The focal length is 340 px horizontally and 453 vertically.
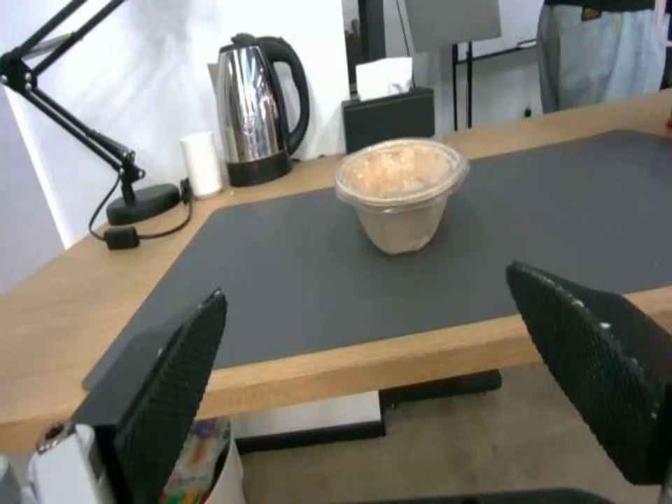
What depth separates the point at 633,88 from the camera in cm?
108.0

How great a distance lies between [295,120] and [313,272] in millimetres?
528

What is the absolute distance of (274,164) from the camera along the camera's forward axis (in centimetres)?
74.6

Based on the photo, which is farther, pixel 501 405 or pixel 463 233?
pixel 501 405

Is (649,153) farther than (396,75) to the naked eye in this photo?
No

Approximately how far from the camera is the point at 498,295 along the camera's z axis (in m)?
0.28

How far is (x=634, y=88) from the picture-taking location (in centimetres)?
108.0

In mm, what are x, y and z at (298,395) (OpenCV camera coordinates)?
(-26, 76, 244)

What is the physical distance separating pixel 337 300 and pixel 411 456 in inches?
40.31

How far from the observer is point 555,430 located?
1.18m

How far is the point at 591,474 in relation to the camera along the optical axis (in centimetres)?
104.4

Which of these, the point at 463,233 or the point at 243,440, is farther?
the point at 243,440

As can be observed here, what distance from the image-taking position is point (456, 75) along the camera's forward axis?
8.212ft

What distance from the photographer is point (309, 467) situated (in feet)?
3.92

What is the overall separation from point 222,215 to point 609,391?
0.59 meters

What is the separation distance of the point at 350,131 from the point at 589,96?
910 millimetres

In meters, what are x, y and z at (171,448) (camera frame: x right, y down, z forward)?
(-0.041, 0.036, 0.085)

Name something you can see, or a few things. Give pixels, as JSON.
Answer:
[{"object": "clear lid", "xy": [402, 170]}]
